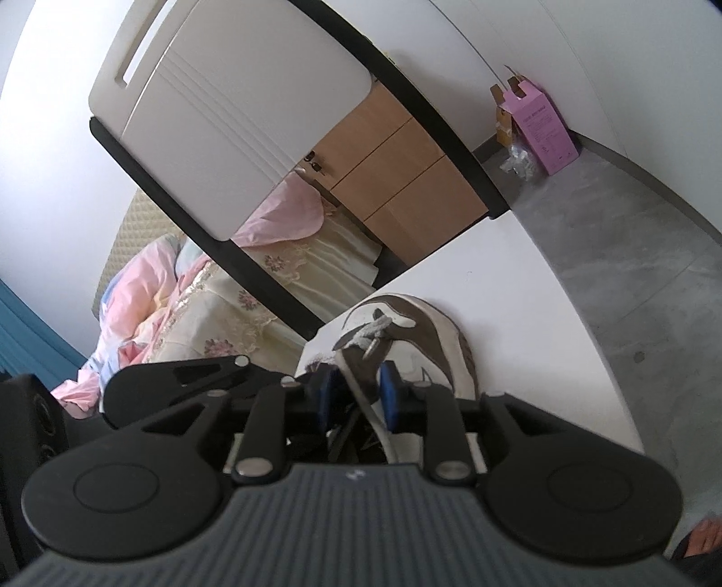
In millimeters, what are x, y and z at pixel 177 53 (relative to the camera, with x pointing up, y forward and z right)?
(284, 284, -211)

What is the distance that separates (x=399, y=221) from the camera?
1.03m

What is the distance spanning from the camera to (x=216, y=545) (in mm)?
36

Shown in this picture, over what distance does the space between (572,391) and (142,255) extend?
1.28 meters

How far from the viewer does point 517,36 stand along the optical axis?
0.62 meters

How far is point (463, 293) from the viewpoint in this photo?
302 millimetres

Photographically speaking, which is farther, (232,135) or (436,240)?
(436,240)

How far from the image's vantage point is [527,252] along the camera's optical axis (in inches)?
10.50

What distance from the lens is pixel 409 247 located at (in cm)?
108.8

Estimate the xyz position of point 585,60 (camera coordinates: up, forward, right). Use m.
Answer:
(0.465, 0.434, 0.467)

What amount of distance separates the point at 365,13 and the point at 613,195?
1.07 m

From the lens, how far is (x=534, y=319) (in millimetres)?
218

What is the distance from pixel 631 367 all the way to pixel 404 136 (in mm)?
797

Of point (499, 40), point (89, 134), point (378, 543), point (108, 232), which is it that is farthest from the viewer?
point (108, 232)

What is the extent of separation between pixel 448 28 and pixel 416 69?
0.23 meters

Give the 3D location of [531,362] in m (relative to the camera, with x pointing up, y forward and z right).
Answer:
(-0.047, 0.198, 0.118)

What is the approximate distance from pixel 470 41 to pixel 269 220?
40.52 inches

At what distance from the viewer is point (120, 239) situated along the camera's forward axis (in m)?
1.49

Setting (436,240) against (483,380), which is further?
(436,240)

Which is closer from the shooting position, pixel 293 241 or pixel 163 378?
pixel 163 378

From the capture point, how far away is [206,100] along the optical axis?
1.049 feet

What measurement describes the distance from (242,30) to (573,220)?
2.841 feet

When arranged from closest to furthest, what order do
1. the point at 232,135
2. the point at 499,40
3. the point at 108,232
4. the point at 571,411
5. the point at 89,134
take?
the point at 571,411 → the point at 232,135 → the point at 499,40 → the point at 89,134 → the point at 108,232
